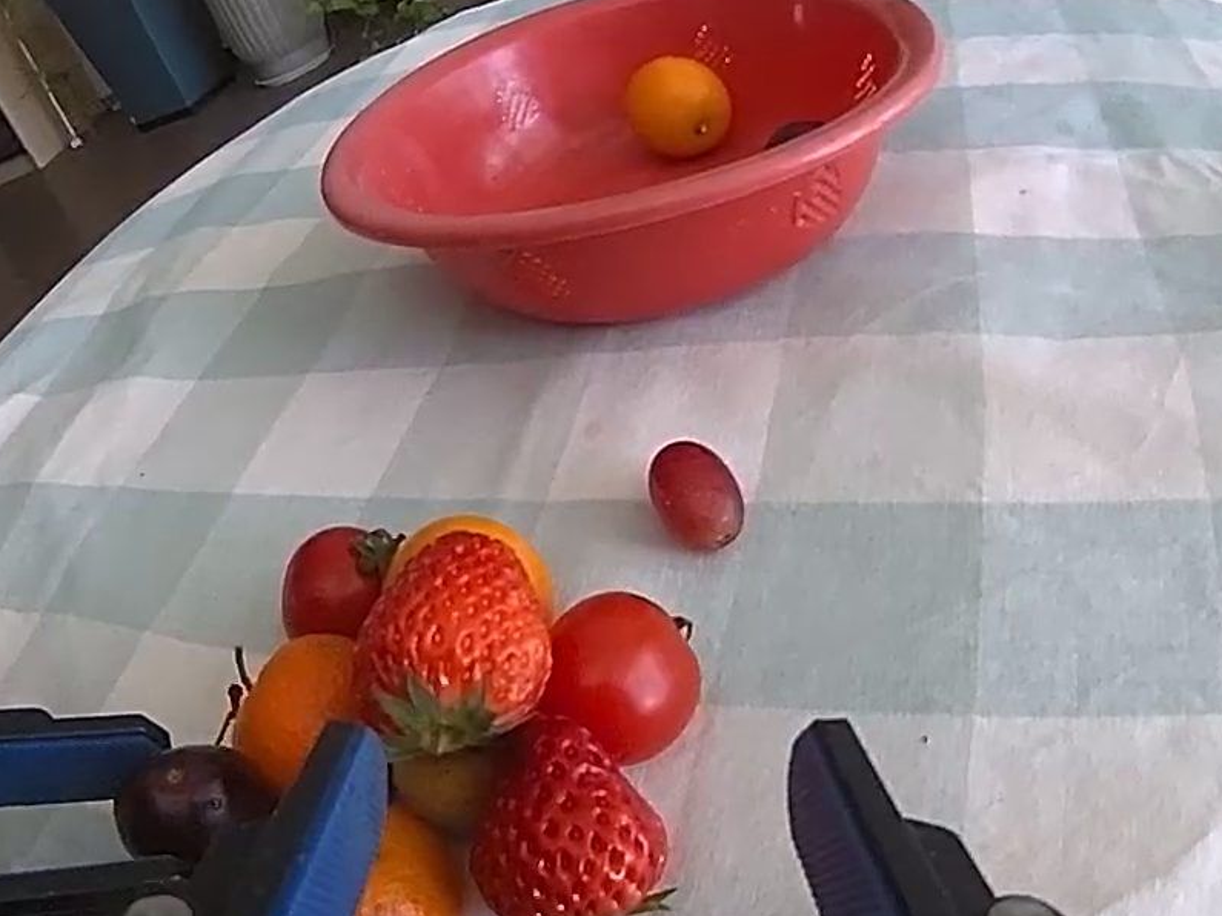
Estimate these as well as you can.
the on-screen vertical direction for getting the orange fruit at (x=409, y=909) to the large strawberry at (x=452, y=652) is up
Relative to the orange fruit at (x=409, y=909), the red bowl at (x=503, y=159) is, in the camera's directions, 0.00 m right, 0.20 m up and 0.19 m forward.
Relative to the large strawberry at (x=452, y=652), the red bowl at (x=503, y=159) in camera depth is farther.
